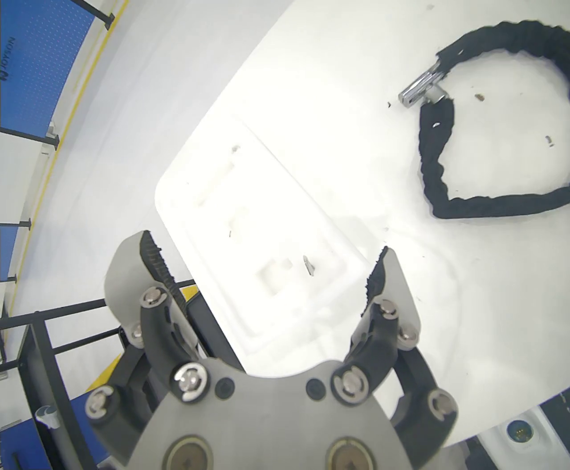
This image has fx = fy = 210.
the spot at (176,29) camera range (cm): 131
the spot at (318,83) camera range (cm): 29
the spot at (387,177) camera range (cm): 25
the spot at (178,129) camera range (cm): 130
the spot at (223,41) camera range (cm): 114
